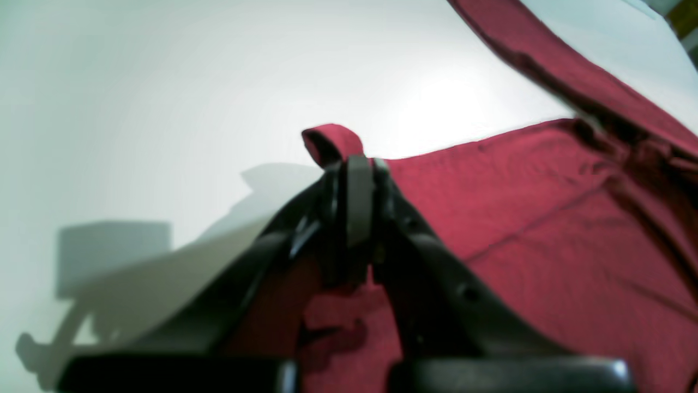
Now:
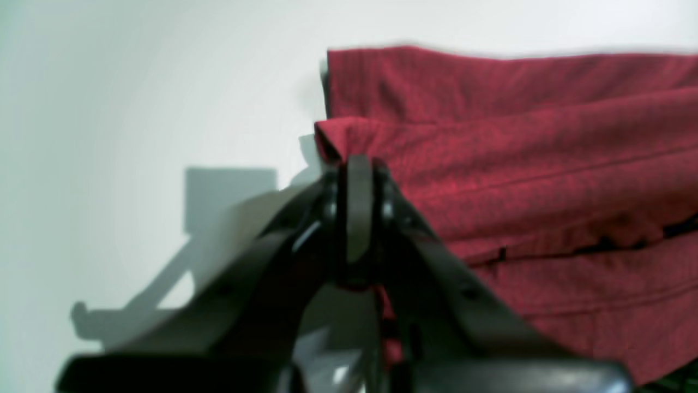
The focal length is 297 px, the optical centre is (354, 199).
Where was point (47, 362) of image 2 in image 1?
out of view
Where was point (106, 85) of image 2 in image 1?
out of view
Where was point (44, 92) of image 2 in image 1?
out of view
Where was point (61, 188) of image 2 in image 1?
out of view
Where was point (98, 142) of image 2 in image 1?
out of view
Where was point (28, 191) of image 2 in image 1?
out of view
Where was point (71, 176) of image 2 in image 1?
out of view
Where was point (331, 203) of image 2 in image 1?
on the gripper
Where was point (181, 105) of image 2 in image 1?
out of view
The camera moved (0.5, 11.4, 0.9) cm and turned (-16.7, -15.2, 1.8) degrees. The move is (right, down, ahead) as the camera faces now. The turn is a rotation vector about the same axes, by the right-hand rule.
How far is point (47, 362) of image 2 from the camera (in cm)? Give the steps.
In image 1: out of view, so can't triangulate
Depth ≈ 11.8 cm
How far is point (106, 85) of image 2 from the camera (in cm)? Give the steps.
In image 1: out of view, so can't triangulate
Depth ≈ 14.1 cm
